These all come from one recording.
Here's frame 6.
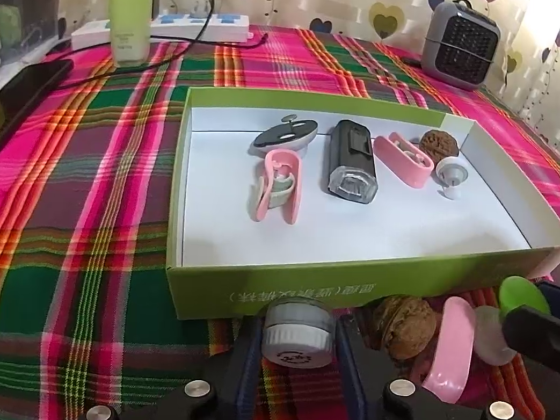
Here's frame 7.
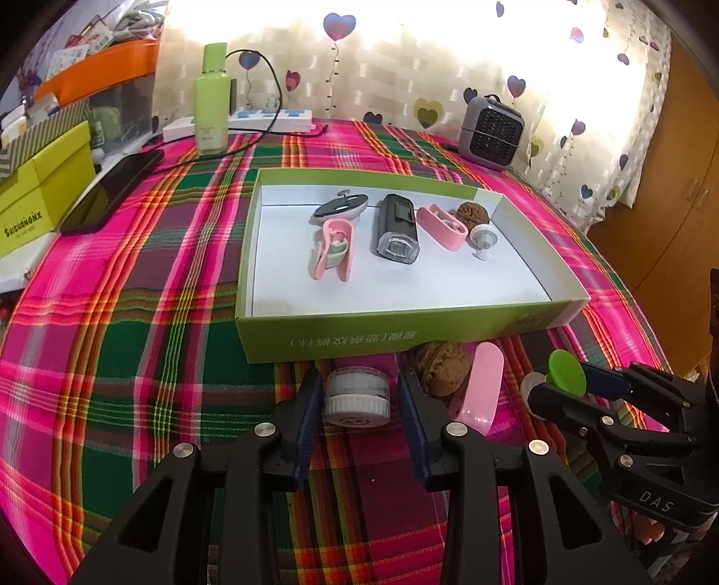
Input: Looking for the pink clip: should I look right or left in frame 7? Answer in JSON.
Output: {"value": "right"}
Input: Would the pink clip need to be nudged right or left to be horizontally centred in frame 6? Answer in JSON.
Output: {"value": "left"}
